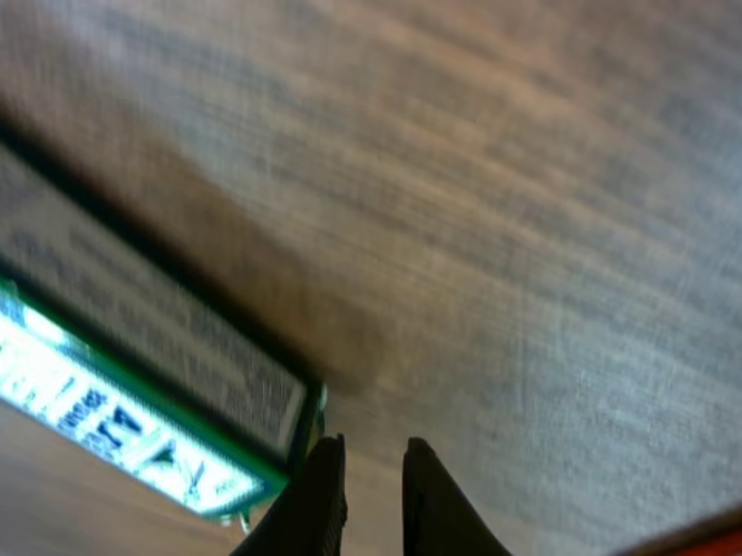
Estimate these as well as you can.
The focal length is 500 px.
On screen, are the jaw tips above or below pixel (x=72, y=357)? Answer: below
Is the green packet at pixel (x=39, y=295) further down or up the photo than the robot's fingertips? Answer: up
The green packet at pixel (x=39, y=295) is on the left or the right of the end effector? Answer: left
